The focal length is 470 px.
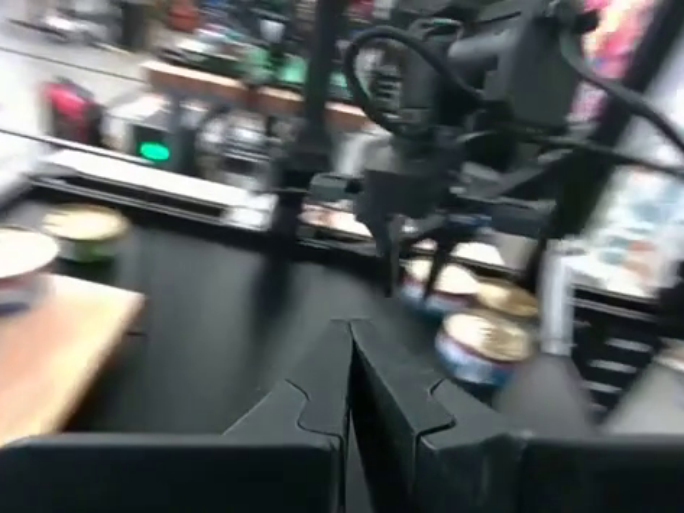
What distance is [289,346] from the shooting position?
0.494 meters

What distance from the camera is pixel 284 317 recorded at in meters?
0.533

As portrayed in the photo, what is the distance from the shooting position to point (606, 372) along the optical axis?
0.739m

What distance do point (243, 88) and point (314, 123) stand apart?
1111 mm

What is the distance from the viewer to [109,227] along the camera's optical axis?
1.789ft

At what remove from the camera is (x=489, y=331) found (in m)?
0.534

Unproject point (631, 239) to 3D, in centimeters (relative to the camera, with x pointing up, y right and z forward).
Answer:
(10.3, 173.1, 292.6)

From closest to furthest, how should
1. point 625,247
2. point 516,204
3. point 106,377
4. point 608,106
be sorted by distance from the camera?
1. point 516,204
2. point 106,377
3. point 608,106
4. point 625,247

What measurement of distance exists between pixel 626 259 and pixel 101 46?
509.4 centimetres

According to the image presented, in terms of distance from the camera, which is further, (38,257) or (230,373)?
(230,373)

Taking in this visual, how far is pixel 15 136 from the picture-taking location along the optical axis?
110.28 inches

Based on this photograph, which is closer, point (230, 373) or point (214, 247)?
point (230, 373)

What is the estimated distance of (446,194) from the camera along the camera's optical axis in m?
0.343

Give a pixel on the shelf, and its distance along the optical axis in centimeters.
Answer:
(62, 337), 36.5 centimeters

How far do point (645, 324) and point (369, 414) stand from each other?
76.2 centimetres

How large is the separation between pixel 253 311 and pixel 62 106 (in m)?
2.615

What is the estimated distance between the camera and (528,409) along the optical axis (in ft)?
1.640

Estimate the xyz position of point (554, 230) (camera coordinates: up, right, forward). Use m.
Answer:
(0.035, 0.283, 0.647)
